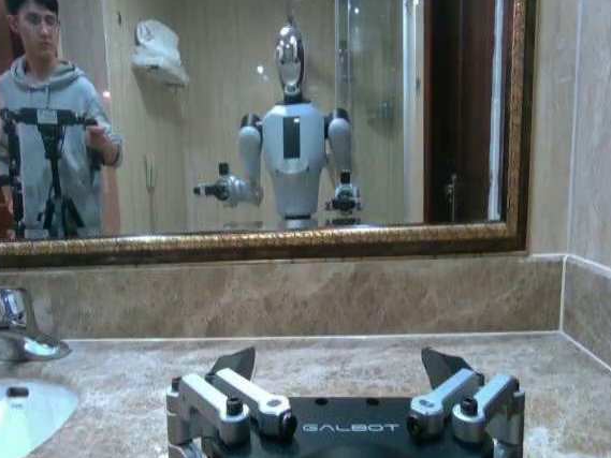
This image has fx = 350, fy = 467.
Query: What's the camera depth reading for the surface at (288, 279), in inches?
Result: 23.2 in or so.
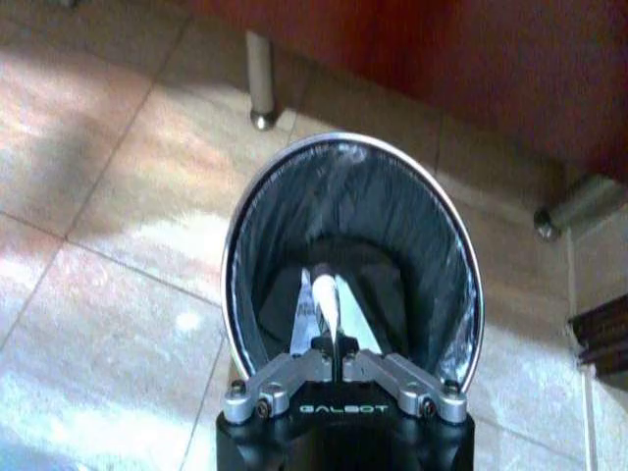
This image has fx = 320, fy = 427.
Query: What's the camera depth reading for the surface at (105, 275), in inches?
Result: 20.7 in or so.
